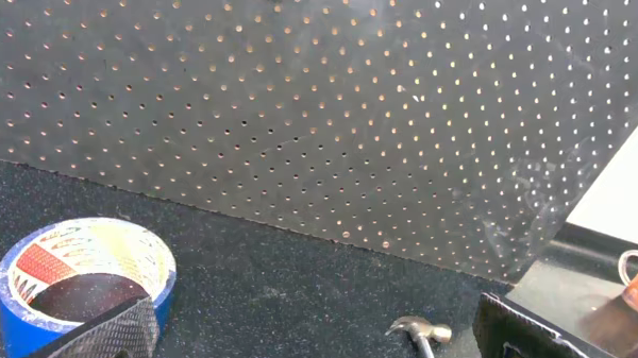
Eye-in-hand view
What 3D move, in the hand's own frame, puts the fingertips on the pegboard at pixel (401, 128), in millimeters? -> right by 78; down by 31; forward by 259
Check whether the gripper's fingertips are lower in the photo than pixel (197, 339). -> No.
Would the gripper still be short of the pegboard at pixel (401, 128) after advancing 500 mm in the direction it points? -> No.
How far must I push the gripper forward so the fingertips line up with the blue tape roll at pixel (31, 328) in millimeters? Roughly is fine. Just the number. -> 42
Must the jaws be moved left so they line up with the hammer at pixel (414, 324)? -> No.
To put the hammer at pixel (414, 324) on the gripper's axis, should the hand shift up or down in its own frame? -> down
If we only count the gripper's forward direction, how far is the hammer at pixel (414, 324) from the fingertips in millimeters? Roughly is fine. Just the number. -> 150
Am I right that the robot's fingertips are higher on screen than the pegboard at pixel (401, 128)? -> No.
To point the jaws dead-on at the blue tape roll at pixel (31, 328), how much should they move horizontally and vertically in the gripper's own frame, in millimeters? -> left by 141; down by 64
